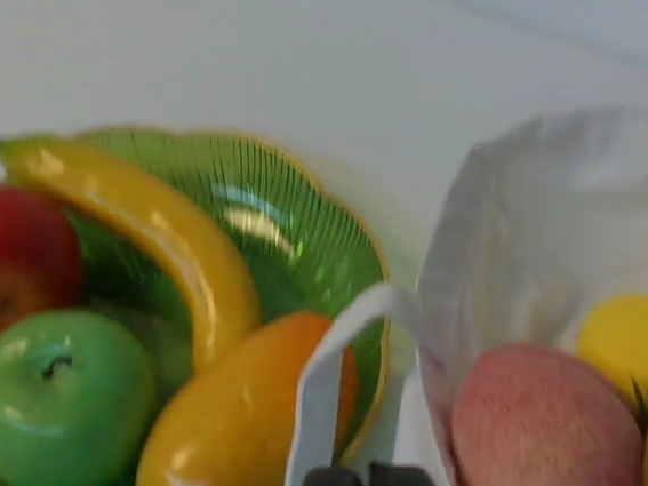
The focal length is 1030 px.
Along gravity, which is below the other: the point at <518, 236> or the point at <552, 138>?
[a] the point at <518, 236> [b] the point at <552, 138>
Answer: a
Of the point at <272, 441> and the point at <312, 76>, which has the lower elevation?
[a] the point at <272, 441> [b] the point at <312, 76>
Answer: b
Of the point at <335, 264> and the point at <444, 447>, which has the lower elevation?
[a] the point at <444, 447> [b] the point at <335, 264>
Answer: b
